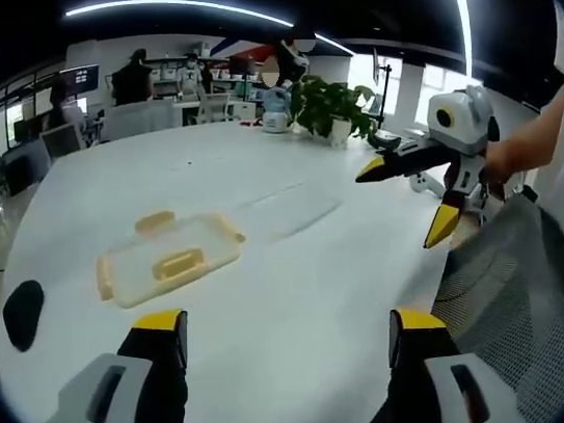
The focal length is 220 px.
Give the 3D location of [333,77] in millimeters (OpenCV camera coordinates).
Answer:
(1477, -3980, 5532)

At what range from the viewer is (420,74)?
13.029ft

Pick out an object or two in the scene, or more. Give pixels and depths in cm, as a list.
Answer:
- white table (312, 301): 21.9 cm
- container (168, 260): 20.2 cm
- potted plant (332, 109): 74.7 cm

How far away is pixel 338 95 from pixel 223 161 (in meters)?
0.514

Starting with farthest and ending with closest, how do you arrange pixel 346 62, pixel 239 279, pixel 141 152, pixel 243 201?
pixel 346 62 > pixel 141 152 > pixel 243 201 > pixel 239 279

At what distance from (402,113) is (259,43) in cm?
412.6

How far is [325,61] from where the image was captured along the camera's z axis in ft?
18.001

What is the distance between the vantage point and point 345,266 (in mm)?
270

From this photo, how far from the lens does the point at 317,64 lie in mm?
5673

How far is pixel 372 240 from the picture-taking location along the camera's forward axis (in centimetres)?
32.3

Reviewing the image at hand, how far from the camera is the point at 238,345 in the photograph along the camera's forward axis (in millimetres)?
168

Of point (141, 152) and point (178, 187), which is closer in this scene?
point (178, 187)

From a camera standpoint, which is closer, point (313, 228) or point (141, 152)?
point (313, 228)

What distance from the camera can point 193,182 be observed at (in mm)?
440

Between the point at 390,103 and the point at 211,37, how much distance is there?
5.063 metres

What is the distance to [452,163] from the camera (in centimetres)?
22.8

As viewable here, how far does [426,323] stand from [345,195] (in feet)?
1.289

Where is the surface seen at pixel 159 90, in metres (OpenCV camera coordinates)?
(-3.021, -2.875, 4.133)
